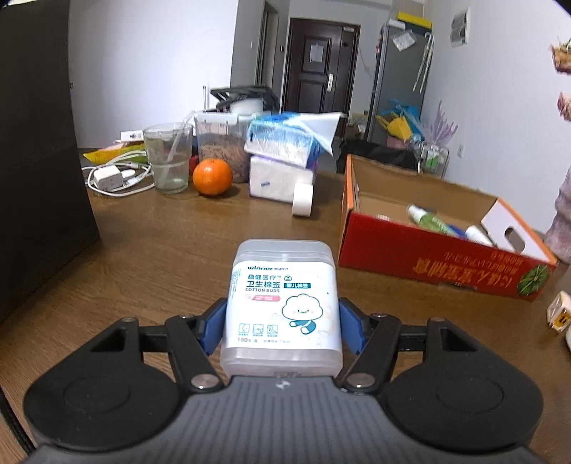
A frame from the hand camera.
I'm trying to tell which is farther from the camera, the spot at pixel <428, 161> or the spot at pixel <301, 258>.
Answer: the spot at pixel <428, 161>
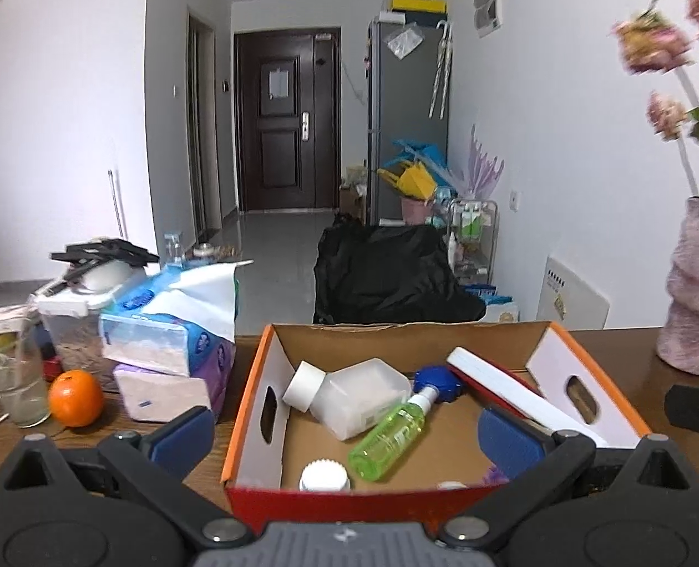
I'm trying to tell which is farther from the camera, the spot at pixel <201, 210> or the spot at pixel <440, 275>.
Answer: the spot at pixel <201, 210>
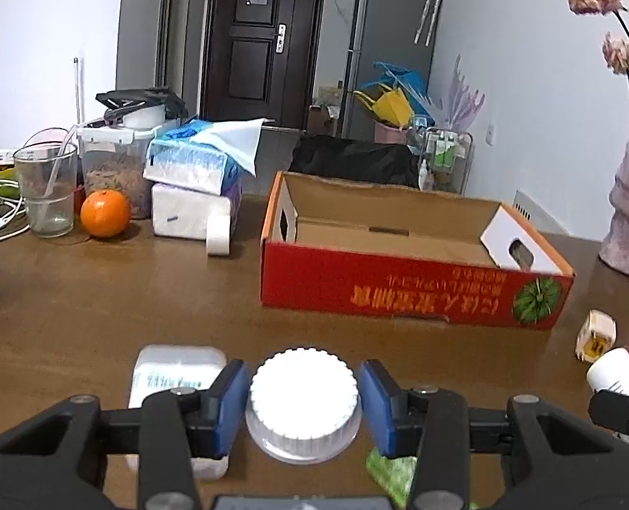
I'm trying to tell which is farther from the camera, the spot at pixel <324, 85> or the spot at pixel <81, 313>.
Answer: the spot at pixel <324, 85>
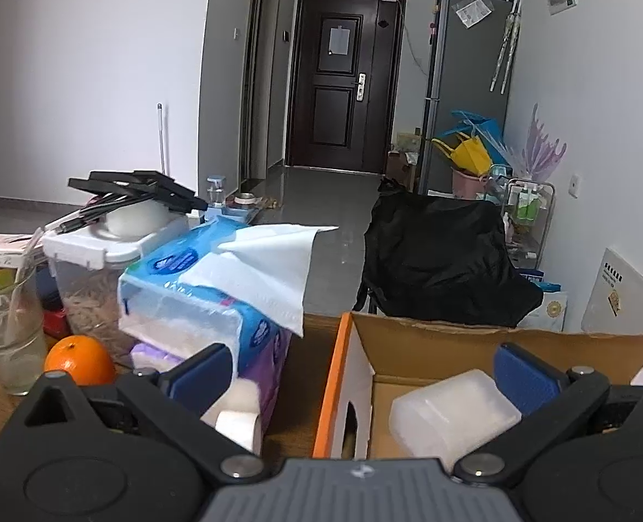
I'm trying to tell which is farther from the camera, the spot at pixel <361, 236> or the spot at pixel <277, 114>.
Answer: the spot at pixel <277, 114>
